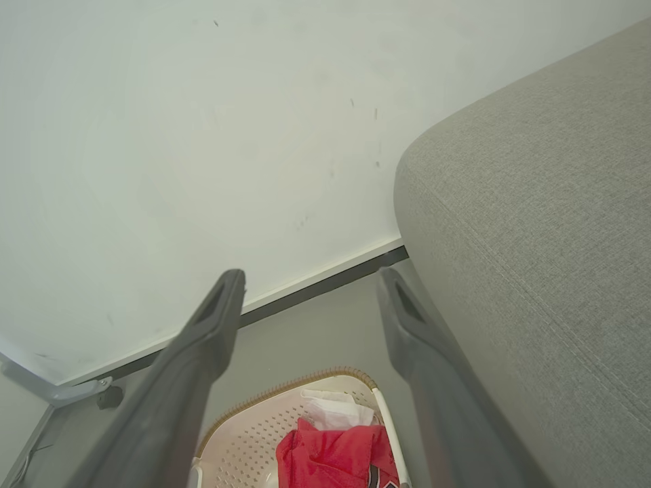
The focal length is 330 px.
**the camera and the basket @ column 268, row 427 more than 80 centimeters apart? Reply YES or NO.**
NO.

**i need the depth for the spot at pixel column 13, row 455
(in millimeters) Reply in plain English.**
The distance between the lens and the spot at pixel column 13, row 455 is 726 millimeters.

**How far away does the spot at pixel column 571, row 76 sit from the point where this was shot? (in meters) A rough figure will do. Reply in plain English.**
From where the picture was taken, the spot at pixel column 571, row 76 is about 0.38 meters away.

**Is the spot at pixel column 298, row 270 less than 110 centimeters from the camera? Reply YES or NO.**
YES.

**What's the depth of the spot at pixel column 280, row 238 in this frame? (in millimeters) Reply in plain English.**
The spot at pixel column 280, row 238 appears at a camera distance of 738 millimeters.

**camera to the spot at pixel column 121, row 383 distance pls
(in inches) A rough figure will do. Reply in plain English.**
From the viewpoint of this photo, the spot at pixel column 121, row 383 is 35 inches away.

